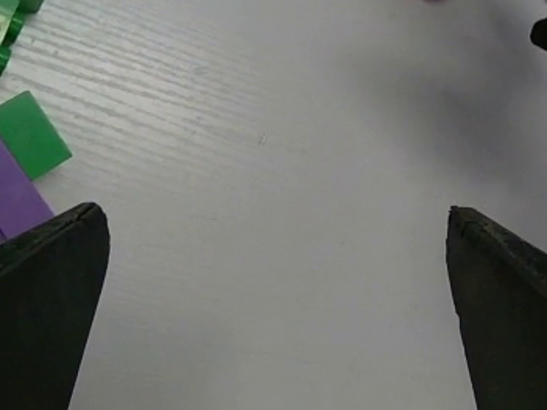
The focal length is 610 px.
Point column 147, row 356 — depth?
Approximately 30.1 cm.
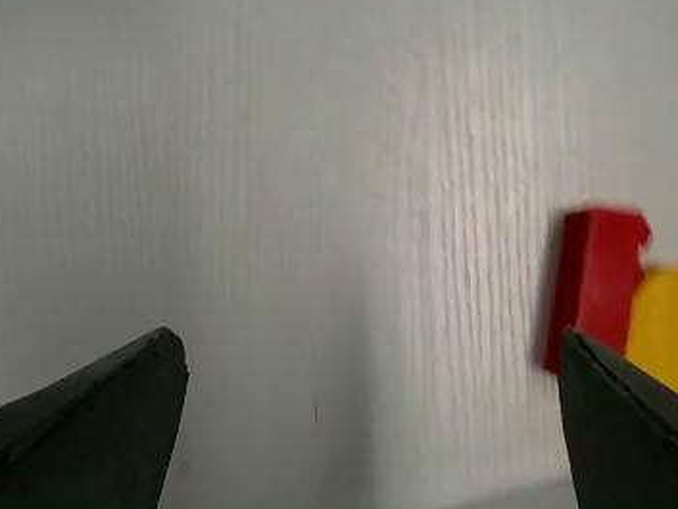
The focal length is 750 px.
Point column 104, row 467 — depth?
Approximately 11.4 cm.
